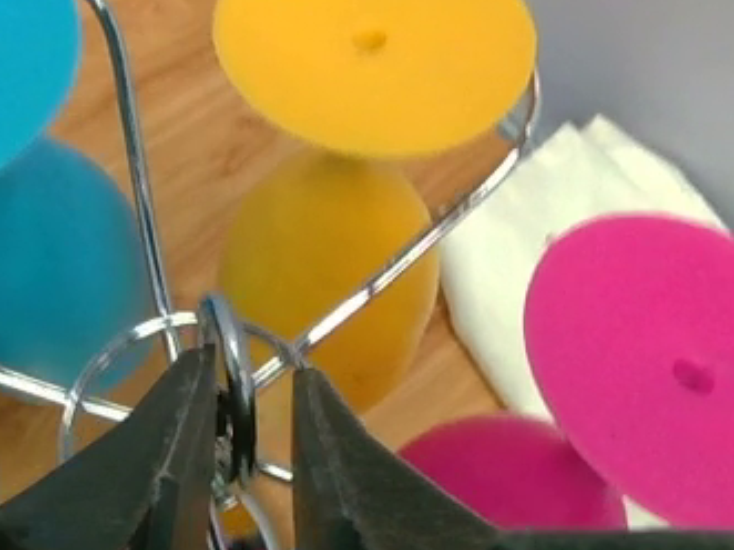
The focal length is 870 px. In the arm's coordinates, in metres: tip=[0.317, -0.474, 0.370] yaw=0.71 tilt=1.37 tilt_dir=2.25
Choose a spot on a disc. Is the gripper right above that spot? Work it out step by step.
Disc: pixel (692, 369)
Where the gripper would land: (251, 379)
Offset right in the image ~ 0.093 m
Offset up in the image ~ 0.014 m
Image right, in the arm's axes = (cos(yaw), sin(yaw)) = (cos(0.71), sin(0.71)) = (0.758, 0.652)
Image up, in the arm's axes = (-sin(yaw), cos(yaw)) = (-0.652, 0.758)
Move = offset right * image right + offset up * image up = 0.093 * (0.758, 0.652) + 0.014 * (-0.652, 0.758) = (0.061, 0.071) m
Goal = tip + move = (0.317, -0.474) + (0.061, 0.071) = (0.378, -0.403) m
Distance to move = sqrt(0.061**2 + 0.071**2) = 0.094 m
Lined up (within 0.02 m)? 0.094 >= 0.02, so no
